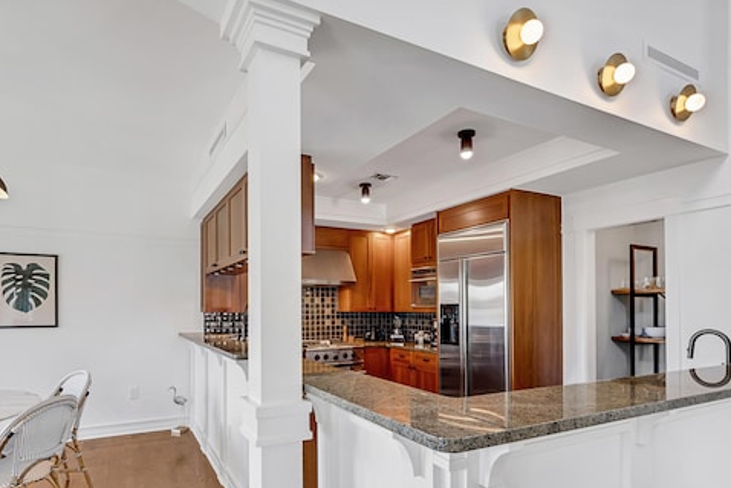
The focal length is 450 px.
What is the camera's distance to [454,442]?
1.00m

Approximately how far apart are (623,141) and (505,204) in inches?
46.4

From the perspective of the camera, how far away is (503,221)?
3.82 meters

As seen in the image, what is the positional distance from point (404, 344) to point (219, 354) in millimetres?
2696

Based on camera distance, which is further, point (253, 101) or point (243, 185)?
point (243, 185)

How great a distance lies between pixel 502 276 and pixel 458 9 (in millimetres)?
2417

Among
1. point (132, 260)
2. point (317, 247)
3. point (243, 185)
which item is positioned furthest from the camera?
point (317, 247)

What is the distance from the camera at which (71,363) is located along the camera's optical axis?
403cm

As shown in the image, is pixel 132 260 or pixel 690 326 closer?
pixel 690 326

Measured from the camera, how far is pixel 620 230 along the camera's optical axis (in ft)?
14.8

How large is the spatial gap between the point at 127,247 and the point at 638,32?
4.39 meters

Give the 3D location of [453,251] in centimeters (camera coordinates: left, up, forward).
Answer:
(-84, -8, 439)

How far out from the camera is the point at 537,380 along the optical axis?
3749 mm

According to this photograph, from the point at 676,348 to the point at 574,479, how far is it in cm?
235

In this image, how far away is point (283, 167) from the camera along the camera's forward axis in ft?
4.80

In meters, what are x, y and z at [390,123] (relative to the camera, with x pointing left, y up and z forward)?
(-0.13, 0.63, 2.41)

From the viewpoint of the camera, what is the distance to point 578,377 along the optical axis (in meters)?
3.79

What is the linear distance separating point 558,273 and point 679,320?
38.4 inches

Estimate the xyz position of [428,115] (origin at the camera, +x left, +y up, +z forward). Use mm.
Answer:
(-310, 635, 2307)

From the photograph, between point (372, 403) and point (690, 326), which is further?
point (690, 326)

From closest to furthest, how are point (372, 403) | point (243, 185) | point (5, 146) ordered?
1. point (372, 403)
2. point (243, 185)
3. point (5, 146)

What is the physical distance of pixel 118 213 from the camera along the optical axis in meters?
4.35

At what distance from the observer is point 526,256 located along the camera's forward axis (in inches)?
149
